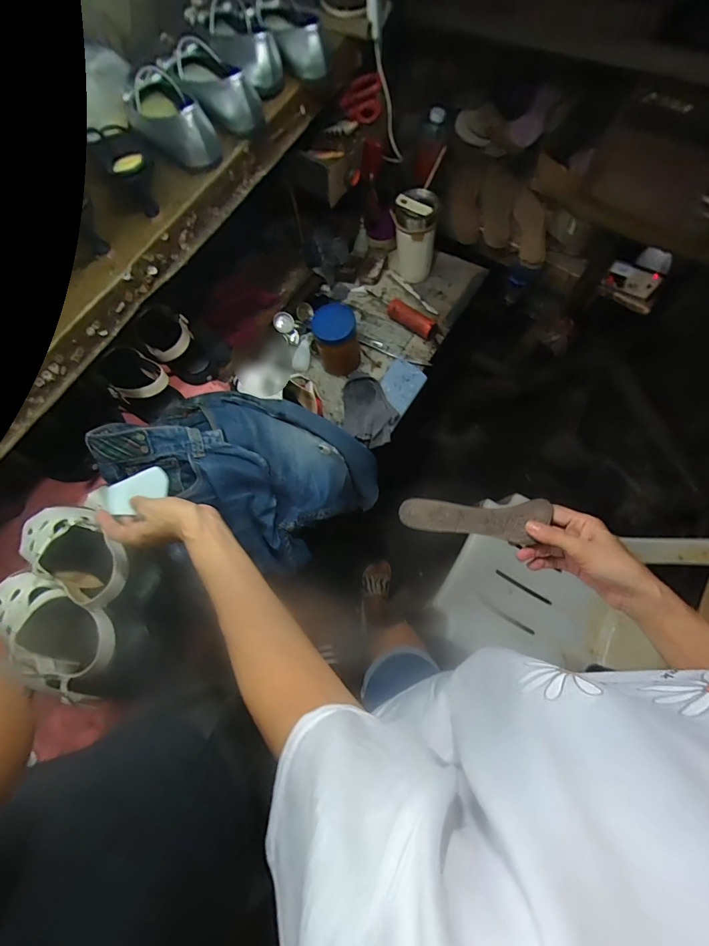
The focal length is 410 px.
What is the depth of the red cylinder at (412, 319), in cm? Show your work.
Edges: (387, 305), (436, 334)
Physical size parallel to the image plane ≈ 11.9 cm
Size in pixels = √((436 − 387)² + (334 − 305)²) = 57 px
Distance = focal length × physical size / size in pixels = 410 × 11.9 / 57 = 85.6 cm
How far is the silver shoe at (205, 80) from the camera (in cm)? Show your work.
Edges: (177, 44), (259, 129)
Physical size parallel to the image plane ≈ 17.8 cm
Size in pixels = √((259 − 177)² + (129 − 44)²) = 118 px
Distance = focal length × physical size / size in pixels = 410 × 17.8 / 118 = 61.8 cm
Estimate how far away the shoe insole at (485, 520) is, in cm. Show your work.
Edges: (398, 519), (552, 519)
Physical size parallel to the image plane ≈ 17.0 cm
Size in pixels = 552 − 398 = 154 px
Distance = focal length × physical size / size in pixels = 410 × 17.0 / 154 = 45.3 cm
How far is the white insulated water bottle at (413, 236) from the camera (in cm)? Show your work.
Edges: (418, 188), (408, 283)
Physical size parallel to the image plane ≈ 20.2 cm
Size in pixels = √((418 − 408)² + (283 − 188)²) = 96 px
Distance = focal length × physical size / size in pixels = 410 × 20.2 / 96 = 86.3 cm
